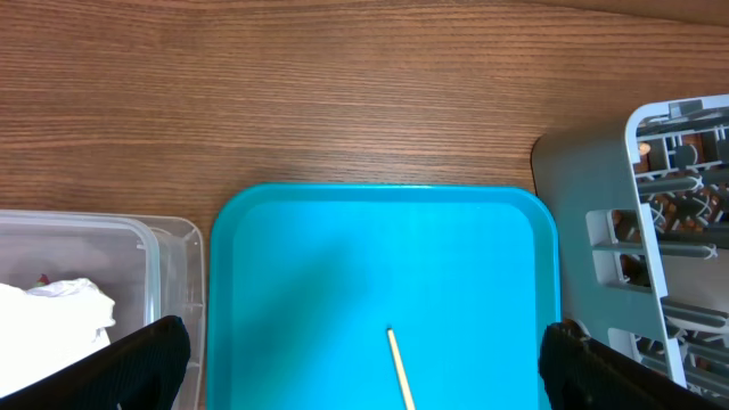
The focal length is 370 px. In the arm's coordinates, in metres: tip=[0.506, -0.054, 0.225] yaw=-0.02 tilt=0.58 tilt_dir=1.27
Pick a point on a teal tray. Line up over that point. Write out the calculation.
Teal tray: pixel (345, 261)
Spot straight below the gripper: (317, 269)
Error right in the picture ≈ 0.024 m
Error up in the picture ≈ 0.007 m
Picture right, in the arm's axes = (cos(yaw), sin(yaw)) = (cos(-0.02), sin(-0.02)) = (1.000, -0.020)
Picture up, in the arm's axes = (-sin(yaw), cos(yaw)) = (0.020, 1.000)
Move = error right × picture right + error up × picture up = 0.024 × (1.000, -0.020) + 0.007 × (0.020, 1.000) = (0.024, 0.007) m
Goal = tip + move = (0.506, -0.054) + (0.024, 0.007) = (0.530, -0.047) m
Distance to move = √(0.024² + 0.007²) = 0.025 m
Already lined up (within 0.02 m)? 0.025 ≥ 0.02, so no
